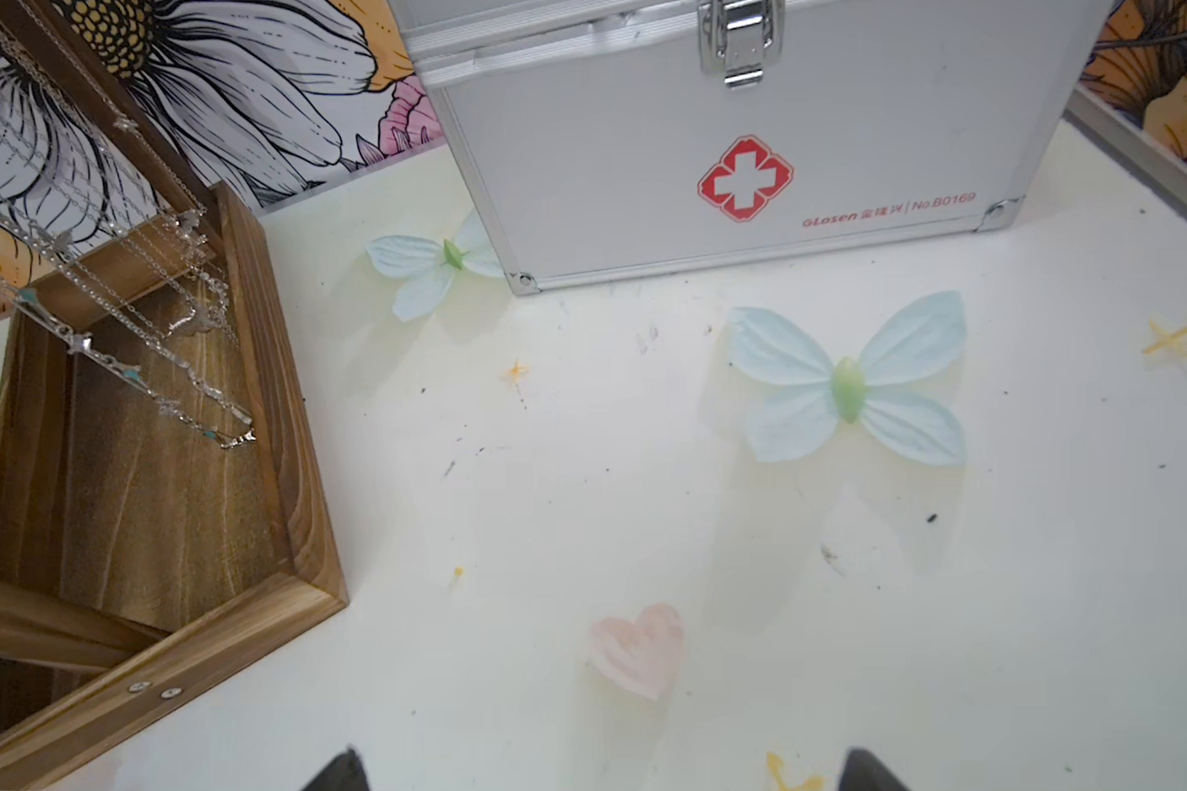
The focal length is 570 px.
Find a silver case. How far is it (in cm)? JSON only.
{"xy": [638, 142], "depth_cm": 24.4}
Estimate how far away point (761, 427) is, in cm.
25.2
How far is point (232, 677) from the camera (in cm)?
24.9
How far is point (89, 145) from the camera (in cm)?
39.6
